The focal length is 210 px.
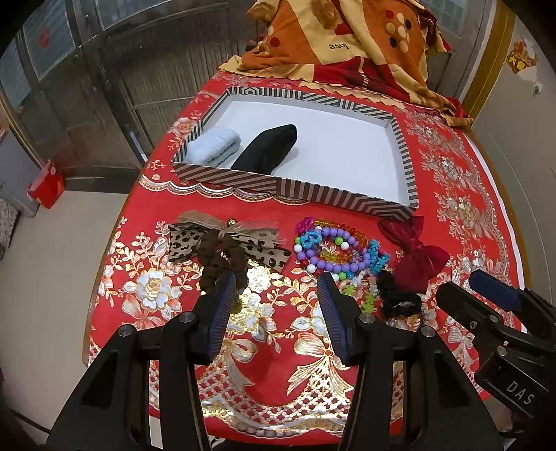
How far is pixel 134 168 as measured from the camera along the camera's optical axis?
1.228 m

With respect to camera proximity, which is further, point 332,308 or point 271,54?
point 271,54

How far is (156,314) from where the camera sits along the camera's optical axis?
0.201m

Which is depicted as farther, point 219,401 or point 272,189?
point 272,189

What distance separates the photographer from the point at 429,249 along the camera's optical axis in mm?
217

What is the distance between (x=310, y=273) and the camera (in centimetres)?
22.8

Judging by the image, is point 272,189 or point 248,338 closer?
point 248,338

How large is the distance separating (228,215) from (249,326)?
13.4 cm

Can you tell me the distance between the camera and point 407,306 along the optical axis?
0.192 meters

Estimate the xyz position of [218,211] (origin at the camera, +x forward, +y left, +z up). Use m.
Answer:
(0.264, 0.072, 0.019)

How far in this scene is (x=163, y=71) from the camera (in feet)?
2.185

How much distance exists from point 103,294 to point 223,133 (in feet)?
0.901

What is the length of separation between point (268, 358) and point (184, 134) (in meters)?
0.363

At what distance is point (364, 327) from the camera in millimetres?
71

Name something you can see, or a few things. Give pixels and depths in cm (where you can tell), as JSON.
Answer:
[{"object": "black scrunchie", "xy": [398, 294], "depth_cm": 19.6}, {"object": "dark red bow", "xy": [415, 254], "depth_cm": 21.9}, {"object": "red bag", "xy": [47, 184]}, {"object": "brown scrunchie", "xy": [221, 246], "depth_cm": 22.3}, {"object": "striped tray", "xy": [278, 184], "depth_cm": 24.9}, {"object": "light blue scrunchie", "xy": [213, 146], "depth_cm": 26.7}]

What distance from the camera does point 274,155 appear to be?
27.0 cm

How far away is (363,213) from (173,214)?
0.822 ft

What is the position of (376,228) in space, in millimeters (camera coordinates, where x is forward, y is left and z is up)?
(256, -131, -1)
